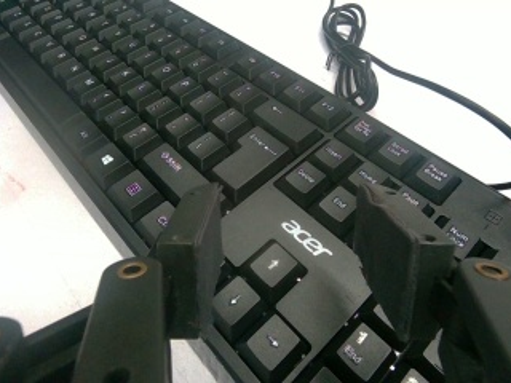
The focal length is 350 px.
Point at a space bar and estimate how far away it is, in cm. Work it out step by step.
Pixel: (53, 102)
Opposite edges: (23, 92), (44, 72)
Apparent span = √((44 − 23)² + (92 − 72)²) = 29 px
True span ≈ 1.7 cm
Distance from the camera = focal length × true span / apparent span = 350 × 1.7 / 29 = 20.5 cm
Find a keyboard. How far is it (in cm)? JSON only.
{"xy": [165, 110], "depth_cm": 17.8}
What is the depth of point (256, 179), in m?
0.15
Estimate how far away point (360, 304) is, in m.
0.12
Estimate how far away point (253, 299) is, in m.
0.12
